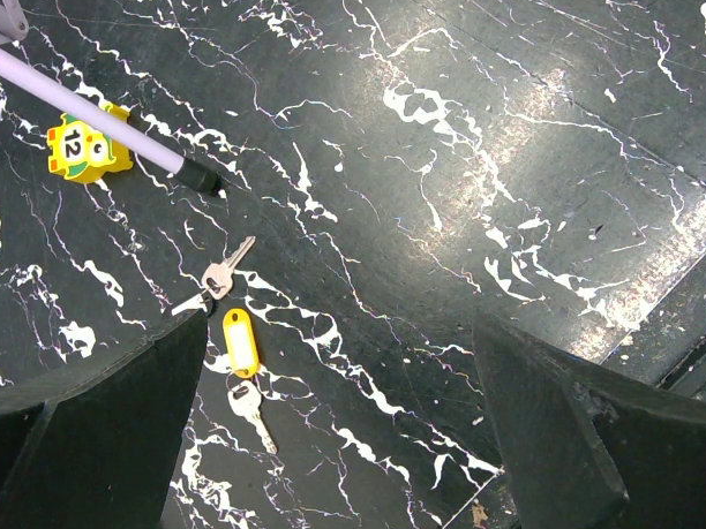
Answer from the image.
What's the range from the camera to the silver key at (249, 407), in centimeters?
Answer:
31.3 centimeters.
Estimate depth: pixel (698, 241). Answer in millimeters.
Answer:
240 millimeters.
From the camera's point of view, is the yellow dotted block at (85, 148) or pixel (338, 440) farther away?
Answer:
The yellow dotted block at (85, 148).
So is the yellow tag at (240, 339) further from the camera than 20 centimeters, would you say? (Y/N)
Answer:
Y.
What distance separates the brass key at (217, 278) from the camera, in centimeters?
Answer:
32.6 centimeters.
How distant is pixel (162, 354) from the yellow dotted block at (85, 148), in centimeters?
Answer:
30.4 centimeters.
